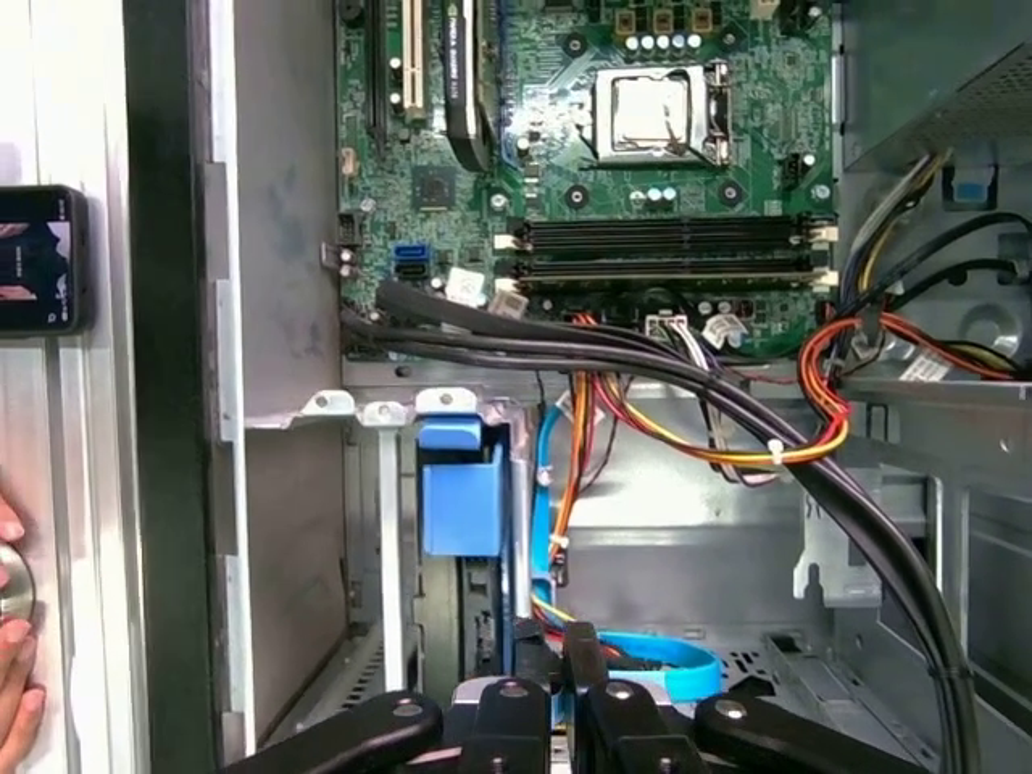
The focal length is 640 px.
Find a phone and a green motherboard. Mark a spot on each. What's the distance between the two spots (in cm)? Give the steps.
Phone: at (44, 218), depth ≈ 33.4 cm
Green motherboard: at (624, 112), depth ≈ 30.5 cm
Gap across the image ≈ 30.6 cm
Depth gap = 33.4 − 30.5 = 2.9 cm
Straight-line distance = √(gap across the image² + depth gap²) = √(30.6² + 2.9²) = 30.7 cm
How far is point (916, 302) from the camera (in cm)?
31.5
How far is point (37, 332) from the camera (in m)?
0.338
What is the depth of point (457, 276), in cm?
24.8
